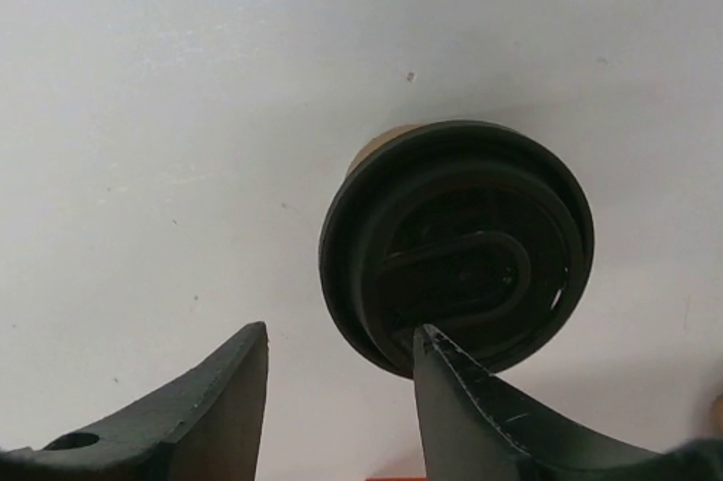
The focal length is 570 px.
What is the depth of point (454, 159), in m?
0.163
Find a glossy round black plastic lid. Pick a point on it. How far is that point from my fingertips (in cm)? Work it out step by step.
Where the fingertips would meet: pixel (339, 334), depth ≈ 14.9 cm
Glossy round black plastic lid: pixel (458, 230), depth ≈ 16.8 cm
Ahead = object depth - fingertip depth = 16.8 - 14.9 = 1.9 cm
Right of the fingertips ≈ 3.5 cm
Down from the fingertips ≈ -2.8 cm
Total distance = √(ahead² + right² + down²) = √(1.9² + 3.5² + (-2.8)²) = 4.9 cm
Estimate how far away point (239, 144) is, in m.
0.253
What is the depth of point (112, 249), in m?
0.267
